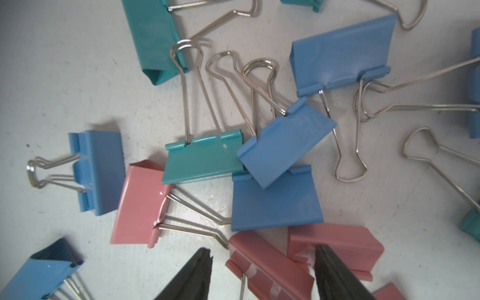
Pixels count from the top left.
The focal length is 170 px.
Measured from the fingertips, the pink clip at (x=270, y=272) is 0.01 meters away.
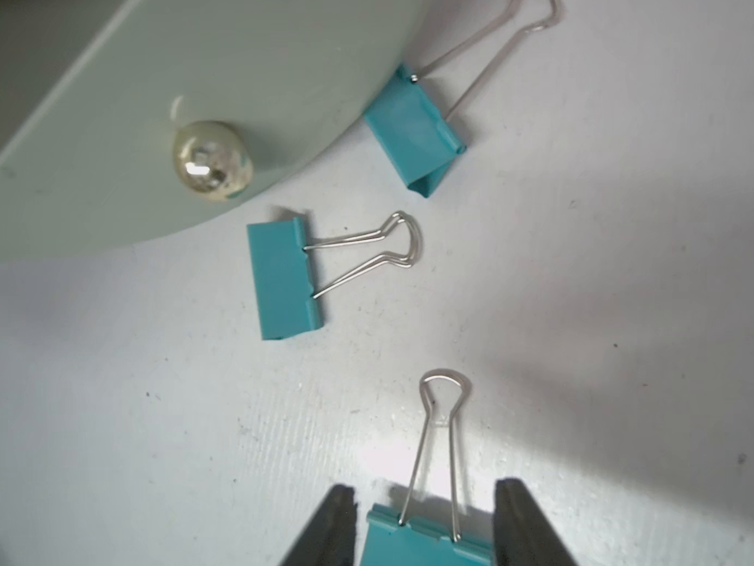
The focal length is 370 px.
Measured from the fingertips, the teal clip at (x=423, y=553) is 0.06 meters away.
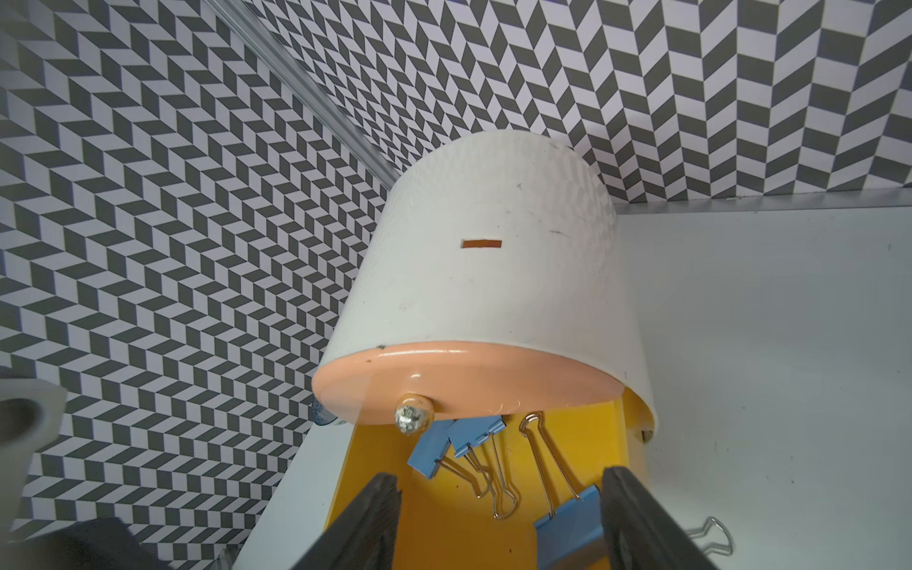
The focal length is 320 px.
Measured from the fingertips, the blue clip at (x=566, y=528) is 0.13 meters away.
